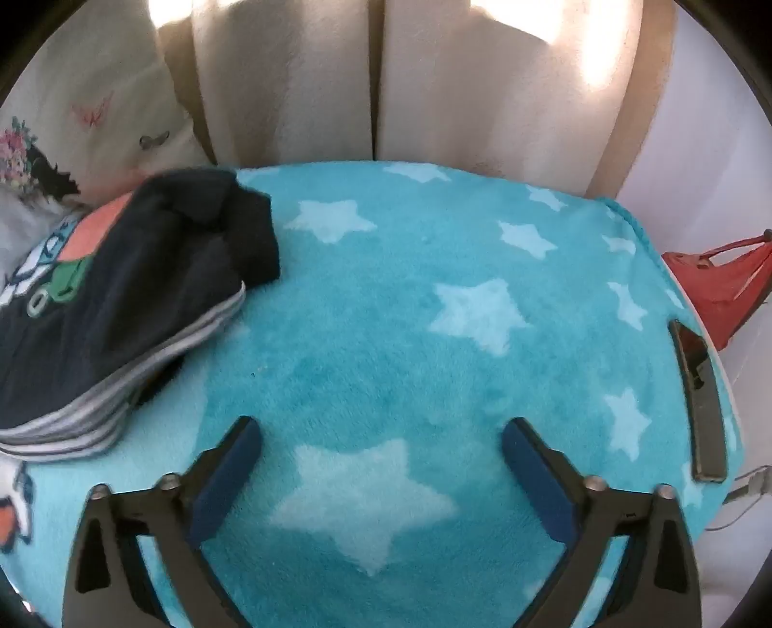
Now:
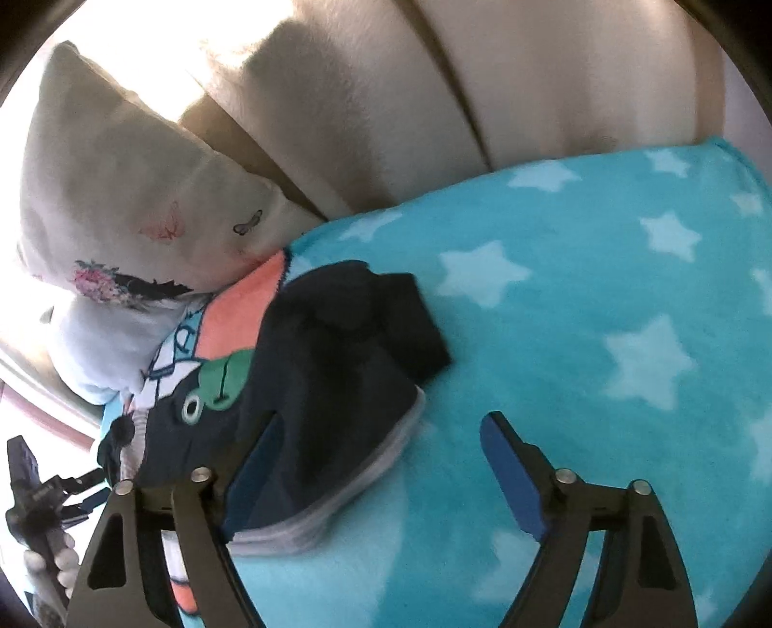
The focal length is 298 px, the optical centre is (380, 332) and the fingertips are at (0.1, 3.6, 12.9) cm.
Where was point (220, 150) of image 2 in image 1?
[168, 66]
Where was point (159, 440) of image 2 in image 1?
[1, 332]
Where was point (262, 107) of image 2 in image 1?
[220, 47]
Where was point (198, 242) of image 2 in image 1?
[107, 140]
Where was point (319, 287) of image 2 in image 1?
[187, 182]
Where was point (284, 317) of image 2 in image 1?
[146, 196]
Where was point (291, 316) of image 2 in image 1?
[152, 195]
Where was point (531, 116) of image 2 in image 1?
[431, 130]
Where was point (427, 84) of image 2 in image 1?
[354, 75]
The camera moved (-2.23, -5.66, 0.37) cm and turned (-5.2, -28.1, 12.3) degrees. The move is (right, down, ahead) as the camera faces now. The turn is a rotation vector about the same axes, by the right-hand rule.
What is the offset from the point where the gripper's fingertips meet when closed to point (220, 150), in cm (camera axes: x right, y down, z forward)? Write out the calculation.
In image 1: (168, 66)
Lens distortion: too large to triangulate
Depth ≈ 16.8 cm
Right of the camera ≈ -12.1 cm
Down from the camera ≈ -13.7 cm
From the fingertips = (right, down, depth) - fingertips = (-12.1, -13.7, 16.8) - (0.1, 3.6, 12.9) = (-12.2, -17.3, 3.9) cm
Between the fingers? no
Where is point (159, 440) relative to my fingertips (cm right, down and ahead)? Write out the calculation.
In image 1: (1, 332)
Lens distortion: too large to triangulate
Depth ≈ 21.2 cm
Right of the camera ≈ -21.1 cm
Down from the camera ≈ 10.3 cm
From the fingertips = (right, down, depth) - fingertips = (-21.1, 10.3, 21.2) - (0.1, 3.6, 12.9) = (-21.2, 6.7, 8.3) cm
Between the fingers? no
